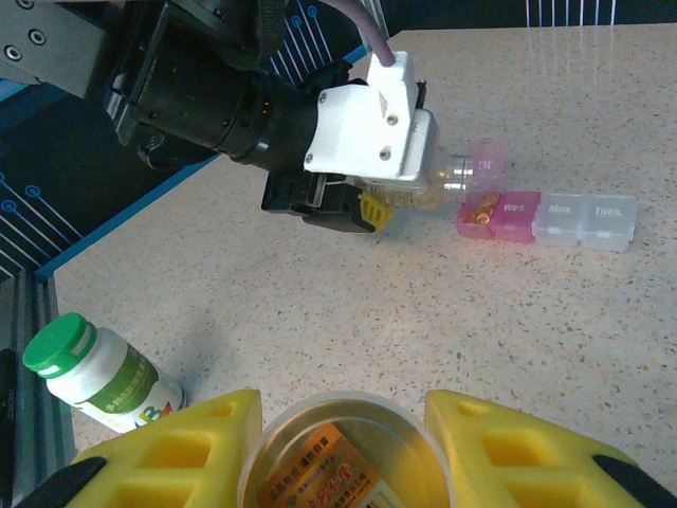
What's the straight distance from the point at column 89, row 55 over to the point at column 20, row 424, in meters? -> Roughly 0.349 meters.
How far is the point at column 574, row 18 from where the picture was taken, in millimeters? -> The depth is 512 millimeters.
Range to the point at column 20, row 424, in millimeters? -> The camera is 370 millimeters from the point at column 20, row 424.
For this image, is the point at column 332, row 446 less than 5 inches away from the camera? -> yep
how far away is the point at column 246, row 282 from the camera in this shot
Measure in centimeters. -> That's 39.8 centimeters.
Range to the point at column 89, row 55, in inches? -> The point at column 89, row 55 sits about 7.5 inches away.
